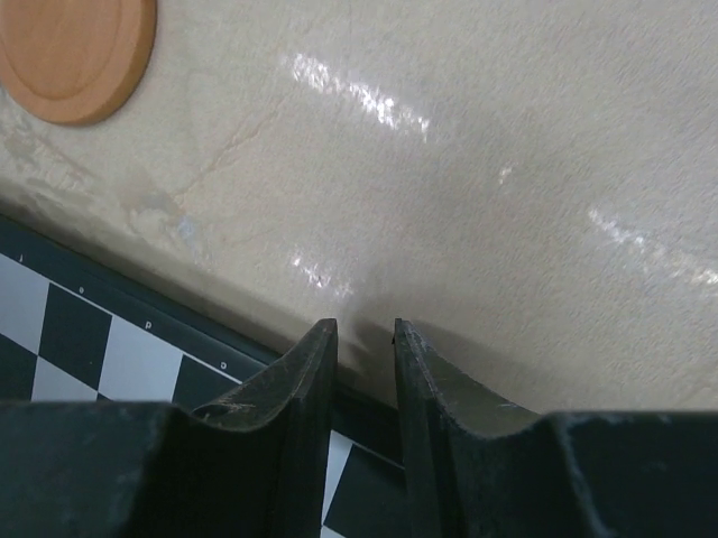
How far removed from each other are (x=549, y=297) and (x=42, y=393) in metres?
0.22

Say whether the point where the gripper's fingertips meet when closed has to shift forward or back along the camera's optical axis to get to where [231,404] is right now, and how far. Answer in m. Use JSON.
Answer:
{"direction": "back", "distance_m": 0.072}

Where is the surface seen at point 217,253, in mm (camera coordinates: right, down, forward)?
(-60, -9, 176)

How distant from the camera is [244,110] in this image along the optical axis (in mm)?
163

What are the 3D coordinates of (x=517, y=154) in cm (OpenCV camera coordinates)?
(4.6, -3.7, 13.5)

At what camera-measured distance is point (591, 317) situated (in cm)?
13.5

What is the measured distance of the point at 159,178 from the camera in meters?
0.18

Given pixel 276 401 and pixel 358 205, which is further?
pixel 358 205

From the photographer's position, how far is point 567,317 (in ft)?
0.45

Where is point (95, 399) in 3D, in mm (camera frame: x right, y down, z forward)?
(-120, 55, 193)

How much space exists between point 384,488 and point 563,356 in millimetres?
73

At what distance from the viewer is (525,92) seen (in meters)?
0.13

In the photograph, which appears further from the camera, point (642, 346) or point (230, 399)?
point (642, 346)

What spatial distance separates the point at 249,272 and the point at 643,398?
14.1cm

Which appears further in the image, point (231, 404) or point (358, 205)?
point (358, 205)

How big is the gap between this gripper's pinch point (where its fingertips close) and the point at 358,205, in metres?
0.04

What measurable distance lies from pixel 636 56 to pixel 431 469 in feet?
0.41

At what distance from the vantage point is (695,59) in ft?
0.39

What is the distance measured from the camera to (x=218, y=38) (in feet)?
0.53

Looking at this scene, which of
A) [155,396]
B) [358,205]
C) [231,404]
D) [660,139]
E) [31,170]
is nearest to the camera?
[231,404]

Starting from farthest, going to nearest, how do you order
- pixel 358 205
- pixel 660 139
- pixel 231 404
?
pixel 358 205, pixel 660 139, pixel 231 404

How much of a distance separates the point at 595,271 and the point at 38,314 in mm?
220

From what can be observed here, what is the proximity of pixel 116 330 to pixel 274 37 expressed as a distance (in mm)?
128

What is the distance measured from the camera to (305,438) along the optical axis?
3.24 inches

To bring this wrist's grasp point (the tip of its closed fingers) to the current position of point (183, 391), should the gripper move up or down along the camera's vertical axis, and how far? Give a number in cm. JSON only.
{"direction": "down", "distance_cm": 2.7}

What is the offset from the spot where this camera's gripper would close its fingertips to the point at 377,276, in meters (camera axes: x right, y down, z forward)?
(0.005, -0.018, 0.006)

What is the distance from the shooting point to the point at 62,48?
181 millimetres
